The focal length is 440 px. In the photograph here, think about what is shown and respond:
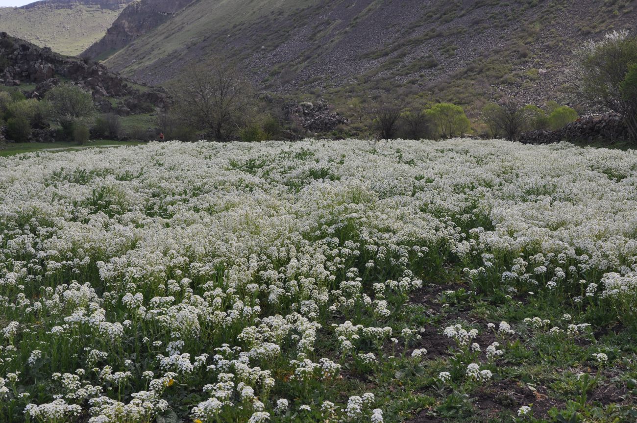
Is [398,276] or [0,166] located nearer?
[398,276]

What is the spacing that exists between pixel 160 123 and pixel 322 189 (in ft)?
144

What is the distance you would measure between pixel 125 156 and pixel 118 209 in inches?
416

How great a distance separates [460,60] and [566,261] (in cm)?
7351

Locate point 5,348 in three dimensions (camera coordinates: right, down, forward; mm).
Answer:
(-4239, 1856, 5938)

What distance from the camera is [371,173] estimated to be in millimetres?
15133

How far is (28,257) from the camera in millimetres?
9672

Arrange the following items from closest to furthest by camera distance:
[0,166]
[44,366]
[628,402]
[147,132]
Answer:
1. [628,402]
2. [44,366]
3. [0,166]
4. [147,132]

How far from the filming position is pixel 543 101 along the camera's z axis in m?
52.8

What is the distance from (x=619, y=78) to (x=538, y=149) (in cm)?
972

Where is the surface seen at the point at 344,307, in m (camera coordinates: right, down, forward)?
(0.42, 1.56, 7.12)

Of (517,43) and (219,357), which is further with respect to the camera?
(517,43)

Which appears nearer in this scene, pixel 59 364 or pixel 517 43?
pixel 59 364

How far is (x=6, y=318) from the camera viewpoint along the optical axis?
702 centimetres

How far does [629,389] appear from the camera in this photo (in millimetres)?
4840

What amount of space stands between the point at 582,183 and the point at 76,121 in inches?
1906

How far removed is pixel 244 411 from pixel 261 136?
34.4 meters

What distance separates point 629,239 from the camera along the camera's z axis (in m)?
8.05

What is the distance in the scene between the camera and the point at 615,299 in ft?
21.0

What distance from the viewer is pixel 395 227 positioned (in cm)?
949

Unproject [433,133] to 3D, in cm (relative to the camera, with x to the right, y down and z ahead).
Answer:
(1140, -778, 4353)

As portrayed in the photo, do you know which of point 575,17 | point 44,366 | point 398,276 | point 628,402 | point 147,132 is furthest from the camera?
point 575,17

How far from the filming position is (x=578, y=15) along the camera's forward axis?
67.6 meters
